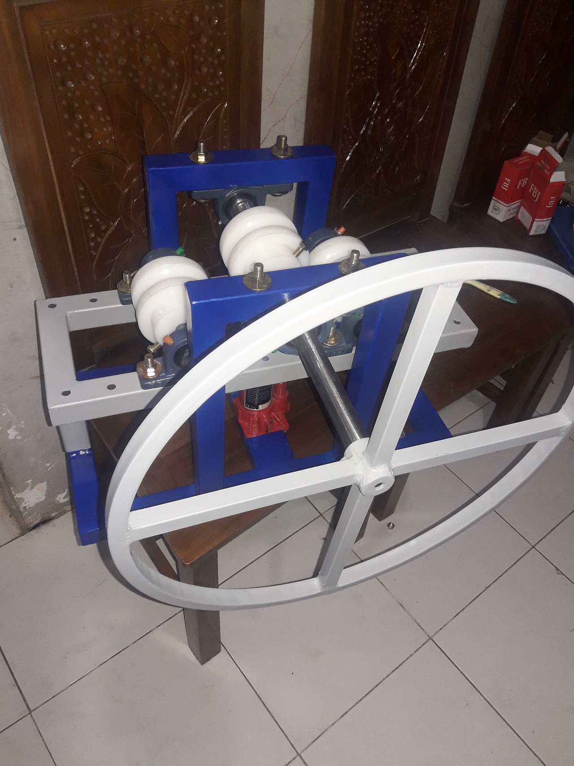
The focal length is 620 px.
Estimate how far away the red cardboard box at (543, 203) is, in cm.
181.2
